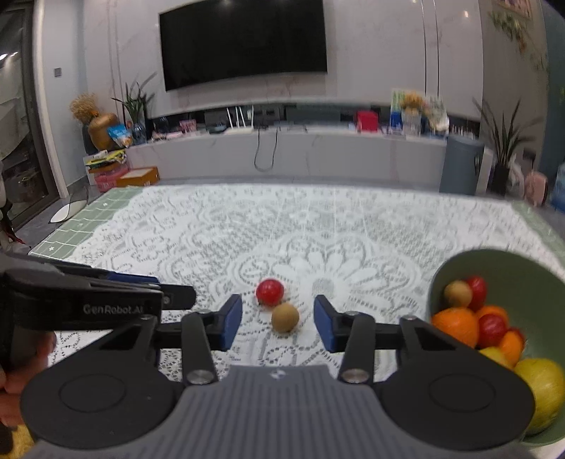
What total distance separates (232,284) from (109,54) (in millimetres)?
2640

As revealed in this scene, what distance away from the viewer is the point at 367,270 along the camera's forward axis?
1.021 feet

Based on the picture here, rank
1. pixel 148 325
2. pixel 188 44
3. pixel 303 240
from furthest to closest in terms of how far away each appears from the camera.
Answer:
1. pixel 188 44
2. pixel 303 240
3. pixel 148 325

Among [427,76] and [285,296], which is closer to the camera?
[285,296]

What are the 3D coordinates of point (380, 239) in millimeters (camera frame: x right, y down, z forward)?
(149, 3, 368)

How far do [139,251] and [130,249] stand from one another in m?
0.024

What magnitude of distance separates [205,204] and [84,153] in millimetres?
2656

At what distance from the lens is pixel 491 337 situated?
146 mm

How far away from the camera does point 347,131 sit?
1574 mm

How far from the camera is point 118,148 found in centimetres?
190.8

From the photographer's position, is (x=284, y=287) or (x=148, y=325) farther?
(x=284, y=287)

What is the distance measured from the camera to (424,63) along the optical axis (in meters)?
1.321

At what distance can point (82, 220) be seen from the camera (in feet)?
1.637

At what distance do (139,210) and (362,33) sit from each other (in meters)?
1.754

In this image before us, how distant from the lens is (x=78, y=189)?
82.66 inches

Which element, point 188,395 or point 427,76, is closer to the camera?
point 188,395

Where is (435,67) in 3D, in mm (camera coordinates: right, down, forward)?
(1094, -1180, 1315)

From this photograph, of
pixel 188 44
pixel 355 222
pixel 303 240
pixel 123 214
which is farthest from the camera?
pixel 188 44

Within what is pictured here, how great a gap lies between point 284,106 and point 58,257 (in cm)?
176.2

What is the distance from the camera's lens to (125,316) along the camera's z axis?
11.0 centimetres

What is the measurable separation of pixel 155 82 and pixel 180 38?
1.485ft

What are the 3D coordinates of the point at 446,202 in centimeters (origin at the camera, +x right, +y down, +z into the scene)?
(34.2, -7.2, 45.9)

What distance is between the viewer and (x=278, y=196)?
1.674 ft
